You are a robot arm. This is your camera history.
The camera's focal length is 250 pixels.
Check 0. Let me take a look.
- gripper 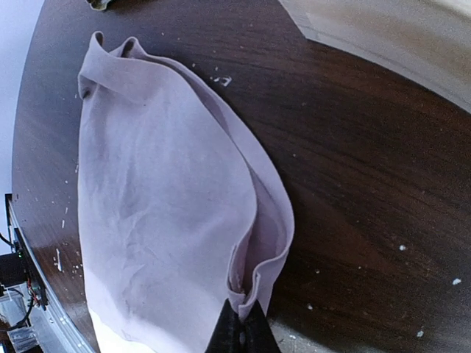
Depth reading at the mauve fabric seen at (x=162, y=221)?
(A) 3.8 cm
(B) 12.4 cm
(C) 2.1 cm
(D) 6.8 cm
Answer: B
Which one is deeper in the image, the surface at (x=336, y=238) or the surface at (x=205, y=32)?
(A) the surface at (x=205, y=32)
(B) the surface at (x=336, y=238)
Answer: A
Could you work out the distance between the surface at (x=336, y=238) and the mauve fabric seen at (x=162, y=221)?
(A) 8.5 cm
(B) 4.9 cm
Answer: A
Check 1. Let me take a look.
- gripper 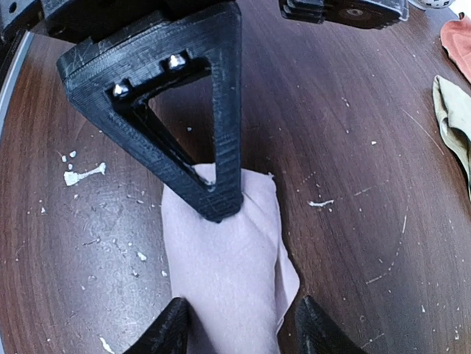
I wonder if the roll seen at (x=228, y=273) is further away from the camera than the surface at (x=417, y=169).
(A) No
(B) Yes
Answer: A
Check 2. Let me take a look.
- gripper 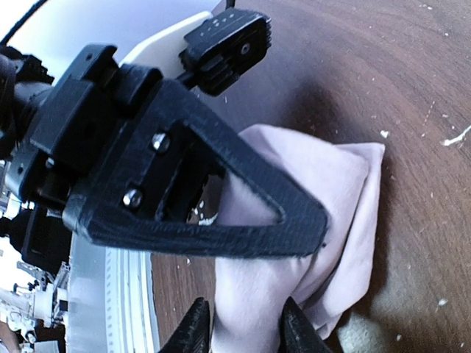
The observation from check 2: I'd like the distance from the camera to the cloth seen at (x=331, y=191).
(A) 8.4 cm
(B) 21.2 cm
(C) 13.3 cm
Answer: A
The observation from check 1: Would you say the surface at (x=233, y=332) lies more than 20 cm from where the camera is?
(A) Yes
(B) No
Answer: B
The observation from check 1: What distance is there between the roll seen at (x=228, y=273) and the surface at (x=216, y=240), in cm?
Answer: 1.4 cm.
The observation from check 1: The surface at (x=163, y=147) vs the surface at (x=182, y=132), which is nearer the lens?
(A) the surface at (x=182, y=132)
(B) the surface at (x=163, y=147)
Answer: B
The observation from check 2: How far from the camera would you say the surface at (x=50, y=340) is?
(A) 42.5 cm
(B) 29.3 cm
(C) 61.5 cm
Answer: C
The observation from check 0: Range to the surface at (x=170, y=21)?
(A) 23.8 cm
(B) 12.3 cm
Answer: B
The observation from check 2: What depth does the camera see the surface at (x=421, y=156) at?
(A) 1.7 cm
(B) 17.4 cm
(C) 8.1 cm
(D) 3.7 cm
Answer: C
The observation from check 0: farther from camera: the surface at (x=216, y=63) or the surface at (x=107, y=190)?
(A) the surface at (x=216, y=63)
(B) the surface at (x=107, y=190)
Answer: B
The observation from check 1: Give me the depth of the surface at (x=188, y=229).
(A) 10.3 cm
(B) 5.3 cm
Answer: A
